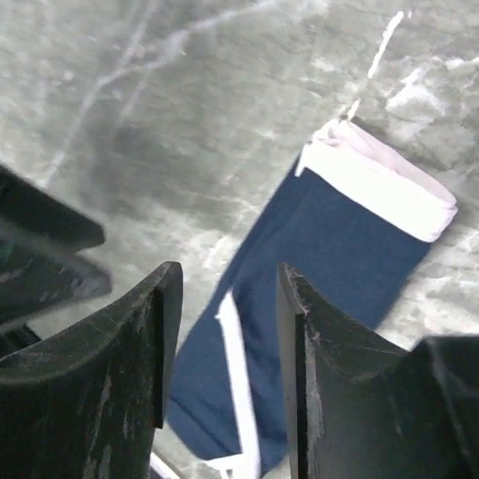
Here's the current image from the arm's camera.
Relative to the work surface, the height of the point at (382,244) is 0.018 m.
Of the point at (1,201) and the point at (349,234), the point at (349,234) is lower.
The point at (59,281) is 0.091 m above the work surface.
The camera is 0.226 m above the work surface.
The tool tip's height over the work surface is 0.106 m.
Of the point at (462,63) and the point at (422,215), the point at (422,215) is higher.
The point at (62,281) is 0.089 m above the work surface.
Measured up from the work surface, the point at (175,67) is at 0.000 m.
